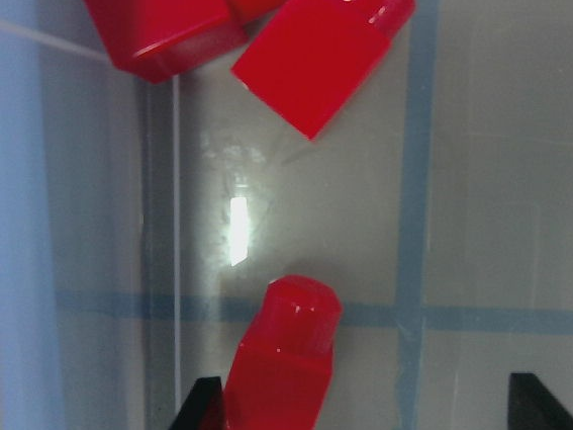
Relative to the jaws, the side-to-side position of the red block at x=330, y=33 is 1 cm left.
